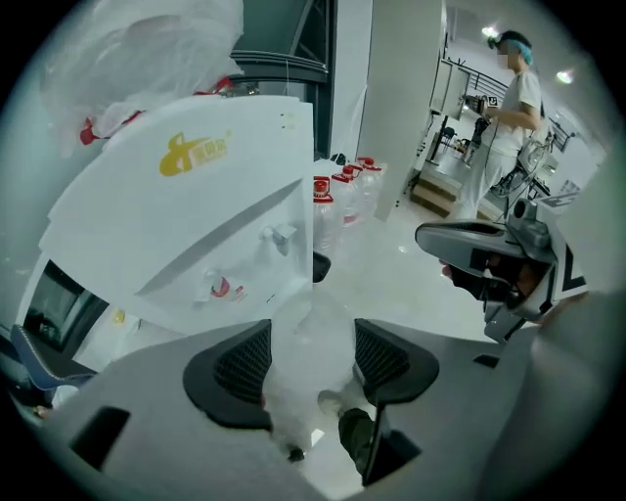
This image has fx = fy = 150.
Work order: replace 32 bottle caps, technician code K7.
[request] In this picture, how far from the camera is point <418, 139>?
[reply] 68.0 centimetres
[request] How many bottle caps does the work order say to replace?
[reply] 32 bottle caps
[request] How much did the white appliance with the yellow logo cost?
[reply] Can't tell from the photo.
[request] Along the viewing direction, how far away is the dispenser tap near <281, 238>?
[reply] 20.2 centimetres
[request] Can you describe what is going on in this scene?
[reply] A gripper with dark ribbed fingers is in front of a white appliance with a yellow logo, with a pale, translucent object between the fingers. Clear bottles with red tops stand beside the appliance. In the background, a person in light clothing with something strapped around their head is standing in a bright room.
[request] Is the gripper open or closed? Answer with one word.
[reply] Open
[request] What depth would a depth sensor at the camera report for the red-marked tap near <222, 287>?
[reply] 16.1 centimetres
